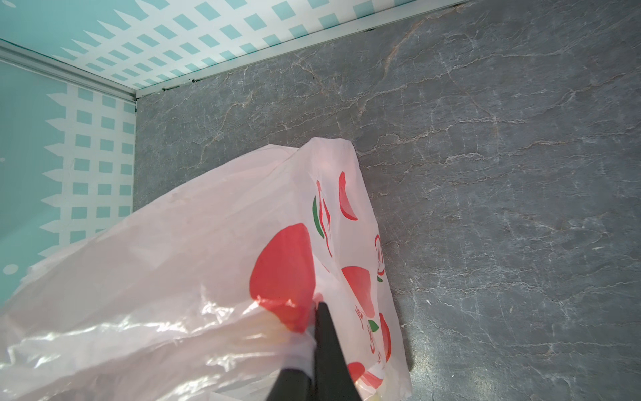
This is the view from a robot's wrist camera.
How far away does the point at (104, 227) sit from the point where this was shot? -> 650 millimetres
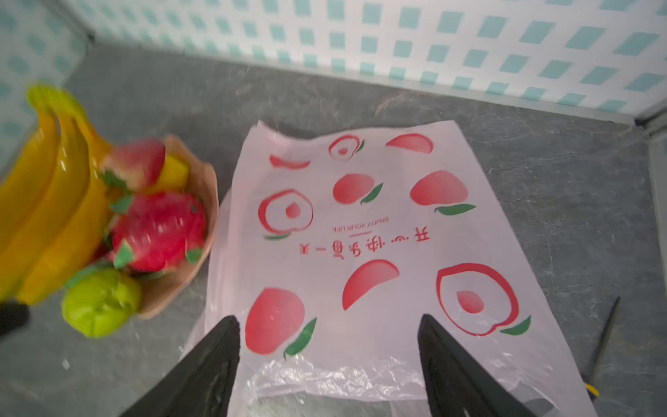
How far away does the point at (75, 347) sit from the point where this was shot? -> 341 millimetres
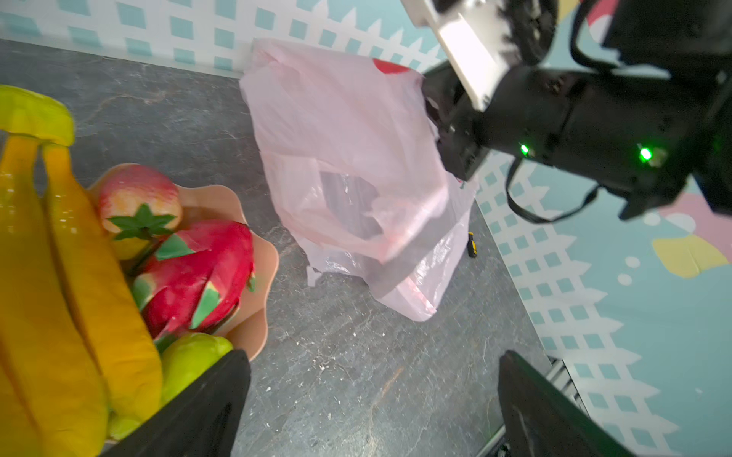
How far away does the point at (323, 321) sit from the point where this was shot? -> 384 millimetres
